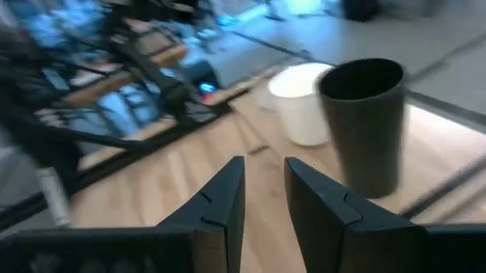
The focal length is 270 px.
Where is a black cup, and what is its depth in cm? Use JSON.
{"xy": [362, 84], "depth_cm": 27.1}
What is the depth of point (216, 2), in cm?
463.3
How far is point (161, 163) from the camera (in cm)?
74.1
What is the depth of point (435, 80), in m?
2.12
